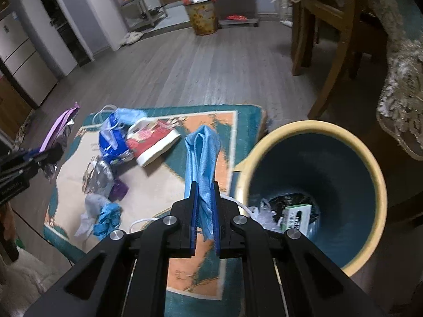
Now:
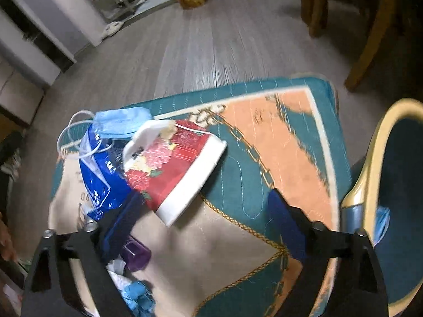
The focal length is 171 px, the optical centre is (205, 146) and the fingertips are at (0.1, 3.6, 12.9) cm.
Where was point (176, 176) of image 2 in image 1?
[150, 144]
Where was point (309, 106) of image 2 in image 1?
[232, 121]
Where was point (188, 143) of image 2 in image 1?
[161, 131]
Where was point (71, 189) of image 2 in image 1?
[83, 155]
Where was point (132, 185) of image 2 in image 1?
[129, 145]
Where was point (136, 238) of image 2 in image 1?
[122, 181]
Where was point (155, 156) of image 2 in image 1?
[144, 134]
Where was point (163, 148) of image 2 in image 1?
[148, 131]
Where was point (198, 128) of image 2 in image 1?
[168, 125]
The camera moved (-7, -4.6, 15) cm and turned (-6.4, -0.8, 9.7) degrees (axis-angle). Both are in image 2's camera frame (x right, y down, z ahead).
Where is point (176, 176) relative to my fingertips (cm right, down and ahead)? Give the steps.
In image 1: (150, 144)
Lens distortion: small
With the camera's turn undone = (150, 144) rotated by (6.4, 0.8, -9.7) degrees = (151, 134)
Disparity in y = 134 - 176 = -42 px
Pixels from centre = 134 - 146 = -12 px
Depth = (focal length × move down - pixels from centre × move ahead) / disparity = (171 × (-4.6) - (-12) × 15) / (-42) = (-786.6 - (-180)) / (-42) = -606.6 / (-42) = 14.4 cm
Right of the camera = (x - centre x) × depth / focal length = (176 - 205) × 14.4 / 171 = -2.4 cm
Down from the camera = (y - centre y) × depth / focal length = (176 - 146) × 14.4 / 171 = 2.5 cm
From the fingertips = (right, down, depth) - fingertips = (-2.4, 2.5, 14.4) - (0.1, 3.6, 12.9) = (-2.5, -1.1, 1.5) cm
Would closing now pinch that exact spot? no
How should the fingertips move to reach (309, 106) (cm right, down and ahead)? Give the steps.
In image 1: (232, 121)
Lens distortion: too large to triangulate
Estimated depth ≈ 15.8 cm
Right of the camera ≈ 11.4 cm
Down from the camera ≈ -4.5 cm
From the fingertips = (right, down, depth) - fingertips = (11.4, -4.5, 15.8) - (0.1, 3.6, 12.9) = (11.3, -8.1, 2.9) cm
Would closing now pinch that exact spot? no
